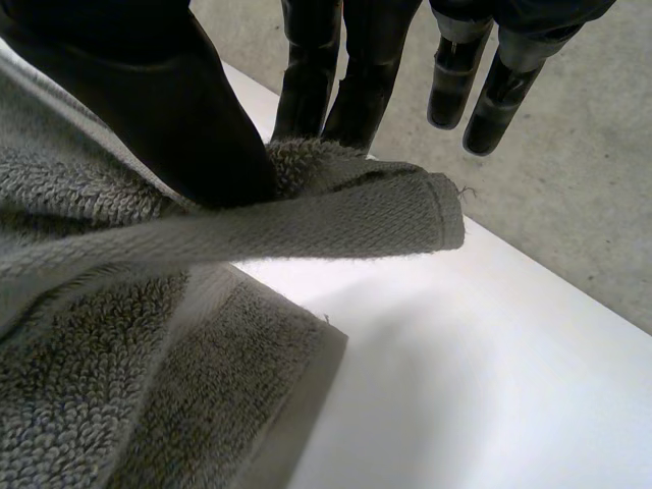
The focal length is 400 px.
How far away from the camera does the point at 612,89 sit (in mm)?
421

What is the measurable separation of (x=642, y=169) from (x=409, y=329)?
328 mm

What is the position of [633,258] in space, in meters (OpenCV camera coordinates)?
(0.338, 0.019, 0.432)

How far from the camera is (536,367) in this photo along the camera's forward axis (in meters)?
0.304

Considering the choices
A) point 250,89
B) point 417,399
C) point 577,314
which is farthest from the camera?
point 250,89

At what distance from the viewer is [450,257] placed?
1.362 feet

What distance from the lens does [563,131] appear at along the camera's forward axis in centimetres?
45.4

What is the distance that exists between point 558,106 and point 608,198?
117mm

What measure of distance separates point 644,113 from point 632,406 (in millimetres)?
293

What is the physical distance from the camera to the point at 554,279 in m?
0.464

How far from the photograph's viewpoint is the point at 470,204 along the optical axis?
0.534m

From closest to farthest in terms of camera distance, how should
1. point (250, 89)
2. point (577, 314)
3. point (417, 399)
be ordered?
point (417, 399) < point (577, 314) < point (250, 89)

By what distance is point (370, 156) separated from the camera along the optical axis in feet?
2.011

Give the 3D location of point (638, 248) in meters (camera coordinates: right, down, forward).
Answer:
(0.340, 0.007, 0.428)

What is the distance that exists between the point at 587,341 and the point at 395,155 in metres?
0.343

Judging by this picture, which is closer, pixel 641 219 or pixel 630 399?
pixel 630 399

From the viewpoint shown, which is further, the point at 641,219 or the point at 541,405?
the point at 641,219

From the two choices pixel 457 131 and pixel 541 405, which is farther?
pixel 457 131

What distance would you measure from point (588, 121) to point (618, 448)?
0.337 metres

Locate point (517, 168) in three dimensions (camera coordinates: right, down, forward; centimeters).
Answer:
(23.9, -8.9, 49.2)

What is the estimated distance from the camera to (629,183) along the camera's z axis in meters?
0.424

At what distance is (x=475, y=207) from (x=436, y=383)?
1.080 feet

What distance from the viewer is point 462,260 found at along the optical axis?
41.7 centimetres
